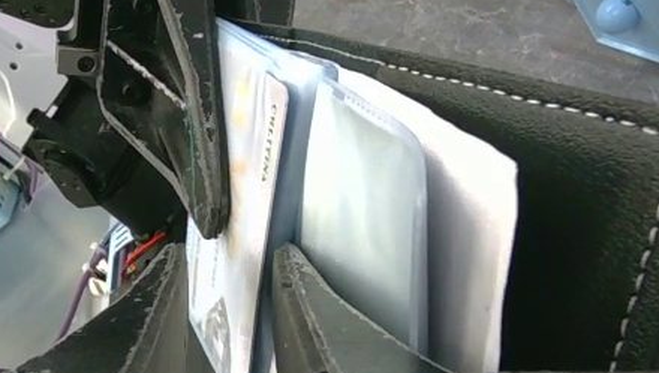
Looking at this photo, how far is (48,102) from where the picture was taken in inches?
17.37

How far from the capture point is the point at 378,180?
11.7 cm

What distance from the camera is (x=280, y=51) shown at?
143 millimetres

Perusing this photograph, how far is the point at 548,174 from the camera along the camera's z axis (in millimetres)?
108

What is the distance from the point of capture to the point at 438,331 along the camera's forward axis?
0.373 feet

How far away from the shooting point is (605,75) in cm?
37.7

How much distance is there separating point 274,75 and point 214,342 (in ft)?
0.256

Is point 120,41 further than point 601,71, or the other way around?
point 601,71

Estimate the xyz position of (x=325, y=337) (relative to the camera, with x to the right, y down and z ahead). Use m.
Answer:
(-0.001, 0.021, 0.091)

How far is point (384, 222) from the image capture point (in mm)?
116

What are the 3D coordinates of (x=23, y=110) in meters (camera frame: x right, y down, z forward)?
(-0.215, -0.054, 0.429)

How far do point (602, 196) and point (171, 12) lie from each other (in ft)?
0.365

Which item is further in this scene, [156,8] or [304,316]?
[156,8]

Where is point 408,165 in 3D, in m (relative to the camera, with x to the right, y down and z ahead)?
(0.012, -0.003, 0.109)

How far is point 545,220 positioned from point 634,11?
273 mm

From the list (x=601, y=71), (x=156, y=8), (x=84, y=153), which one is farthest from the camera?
(x=84, y=153)

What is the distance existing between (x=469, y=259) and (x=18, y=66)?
41.7 cm

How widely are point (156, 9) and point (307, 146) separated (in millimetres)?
91

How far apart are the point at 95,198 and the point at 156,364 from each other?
42.3cm

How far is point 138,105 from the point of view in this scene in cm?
20.3

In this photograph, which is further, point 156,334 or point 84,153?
point 84,153

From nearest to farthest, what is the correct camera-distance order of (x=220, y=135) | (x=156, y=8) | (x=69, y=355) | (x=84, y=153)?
(x=69, y=355) < (x=220, y=135) < (x=156, y=8) < (x=84, y=153)

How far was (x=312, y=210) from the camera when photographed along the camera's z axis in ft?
0.453
